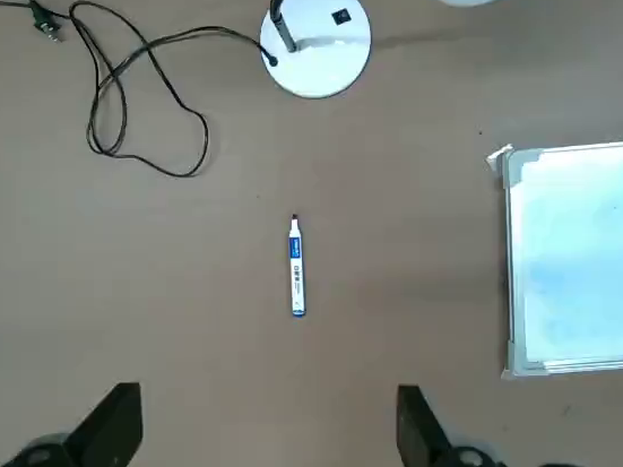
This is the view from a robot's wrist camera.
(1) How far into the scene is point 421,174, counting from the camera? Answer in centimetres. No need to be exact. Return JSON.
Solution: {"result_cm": 58}
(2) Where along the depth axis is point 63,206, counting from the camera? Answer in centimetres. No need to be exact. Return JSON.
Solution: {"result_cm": 59}
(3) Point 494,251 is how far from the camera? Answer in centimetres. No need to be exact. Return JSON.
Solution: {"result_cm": 58}
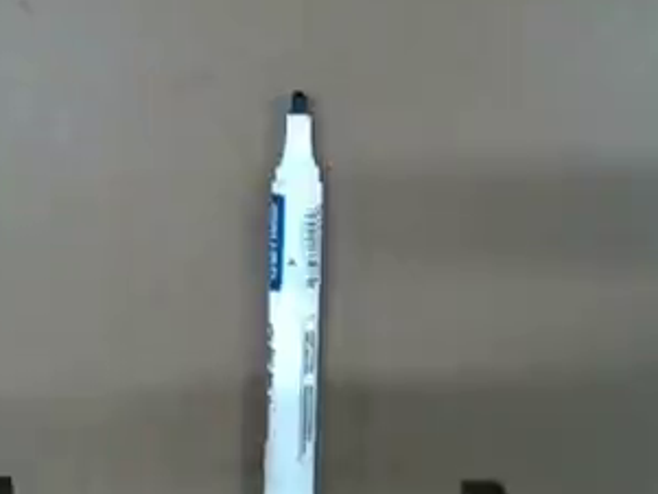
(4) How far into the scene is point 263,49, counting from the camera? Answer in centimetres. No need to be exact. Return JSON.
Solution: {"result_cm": 25}
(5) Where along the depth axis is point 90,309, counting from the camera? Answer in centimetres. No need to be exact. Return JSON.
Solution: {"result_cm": 26}
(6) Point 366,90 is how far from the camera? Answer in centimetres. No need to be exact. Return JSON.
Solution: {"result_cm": 25}
